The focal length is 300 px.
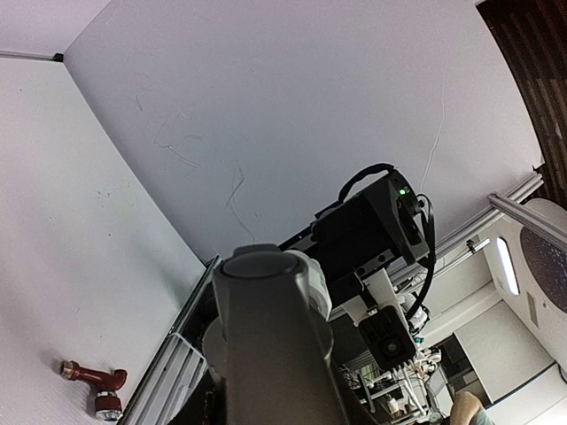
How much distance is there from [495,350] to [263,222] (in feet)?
17.222

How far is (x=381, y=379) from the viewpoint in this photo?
192.1cm

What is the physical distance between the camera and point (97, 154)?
2.003ft

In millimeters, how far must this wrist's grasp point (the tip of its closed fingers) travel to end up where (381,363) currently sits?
161

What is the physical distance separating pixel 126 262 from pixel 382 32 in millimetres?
733

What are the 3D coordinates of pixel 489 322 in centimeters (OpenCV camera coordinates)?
(388.3, 210.2, 426.4)

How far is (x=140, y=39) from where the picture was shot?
0.631 meters

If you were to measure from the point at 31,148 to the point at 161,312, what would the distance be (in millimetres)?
406

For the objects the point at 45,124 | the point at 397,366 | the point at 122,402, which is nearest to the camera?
the point at 397,366

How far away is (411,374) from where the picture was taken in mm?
2046

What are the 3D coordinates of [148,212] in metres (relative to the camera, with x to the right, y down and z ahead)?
(-0.304, 0.014, 0.676)

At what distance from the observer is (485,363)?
11.946 feet

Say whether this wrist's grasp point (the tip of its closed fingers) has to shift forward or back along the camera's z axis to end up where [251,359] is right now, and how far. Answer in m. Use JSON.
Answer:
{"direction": "back", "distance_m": 0.032}

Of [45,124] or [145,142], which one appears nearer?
[45,124]

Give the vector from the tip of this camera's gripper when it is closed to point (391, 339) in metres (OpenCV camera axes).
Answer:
(0.092, 0.054, 0.120)

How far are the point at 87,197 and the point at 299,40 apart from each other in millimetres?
562

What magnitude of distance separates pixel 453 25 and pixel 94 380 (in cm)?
97.4

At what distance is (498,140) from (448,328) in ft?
18.682

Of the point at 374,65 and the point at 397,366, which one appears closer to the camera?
the point at 397,366

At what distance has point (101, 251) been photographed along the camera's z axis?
48.1cm

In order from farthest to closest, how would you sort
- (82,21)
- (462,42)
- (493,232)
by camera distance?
(493,232), (82,21), (462,42)

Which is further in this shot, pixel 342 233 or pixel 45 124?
pixel 45 124

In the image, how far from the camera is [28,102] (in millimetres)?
461

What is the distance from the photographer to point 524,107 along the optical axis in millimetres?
578

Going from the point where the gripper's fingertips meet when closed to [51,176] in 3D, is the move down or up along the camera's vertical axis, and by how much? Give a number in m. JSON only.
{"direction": "up", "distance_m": 0.108}

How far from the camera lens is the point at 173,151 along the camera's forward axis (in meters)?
0.708

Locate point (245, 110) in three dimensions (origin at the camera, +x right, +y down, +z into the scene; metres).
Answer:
(-0.070, -0.224, 0.672)
